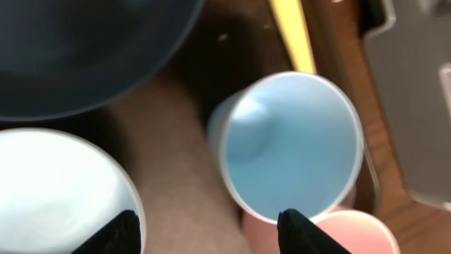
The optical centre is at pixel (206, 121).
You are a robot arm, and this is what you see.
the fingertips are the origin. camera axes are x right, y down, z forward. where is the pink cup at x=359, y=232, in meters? (0.092, 0.032, 0.077)
